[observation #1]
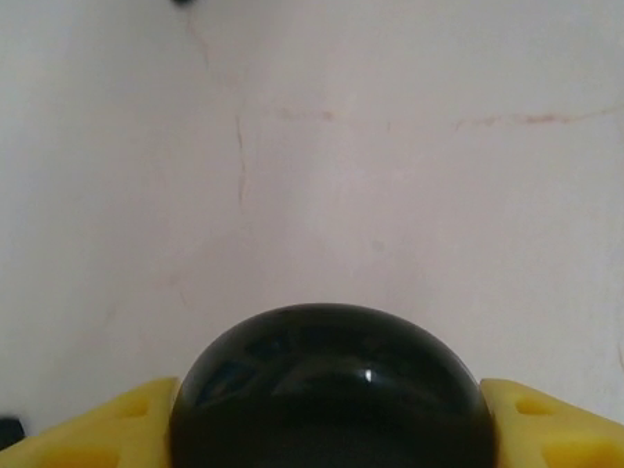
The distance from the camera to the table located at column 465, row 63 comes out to 0.194 metres.
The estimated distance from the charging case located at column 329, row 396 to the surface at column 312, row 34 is 0.174 metres.
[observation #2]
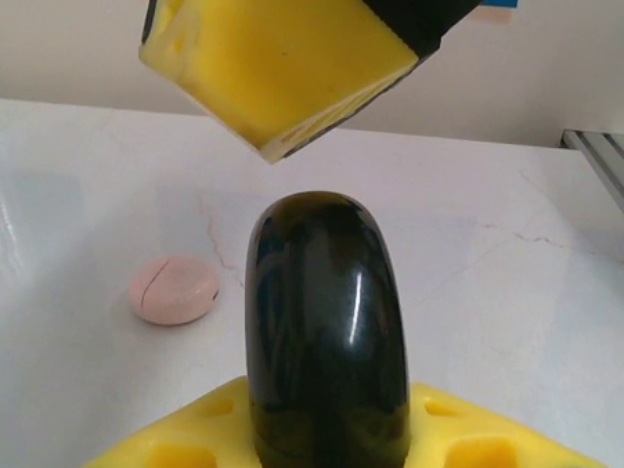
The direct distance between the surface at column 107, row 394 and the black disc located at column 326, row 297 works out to 0.227 metres.
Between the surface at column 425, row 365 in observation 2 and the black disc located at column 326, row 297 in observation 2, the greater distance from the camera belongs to the surface at column 425, row 365 in observation 2.
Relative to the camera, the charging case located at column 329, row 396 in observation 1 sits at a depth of 0.070 metres.
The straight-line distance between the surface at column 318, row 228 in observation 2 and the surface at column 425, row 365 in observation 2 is 0.226 metres.
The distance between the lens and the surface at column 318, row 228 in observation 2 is 0.071 metres.
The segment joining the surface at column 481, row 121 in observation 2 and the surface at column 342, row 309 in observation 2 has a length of 0.600 metres.
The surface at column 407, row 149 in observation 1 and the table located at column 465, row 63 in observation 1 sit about 0.039 metres from each other.
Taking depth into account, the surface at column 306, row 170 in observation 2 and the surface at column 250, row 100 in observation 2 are 0.407 metres apart.
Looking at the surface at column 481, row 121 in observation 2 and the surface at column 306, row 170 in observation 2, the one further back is the surface at column 481, row 121 in observation 2.
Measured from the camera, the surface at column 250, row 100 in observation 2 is 0.077 metres away.
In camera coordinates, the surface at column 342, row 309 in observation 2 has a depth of 0.063 metres.
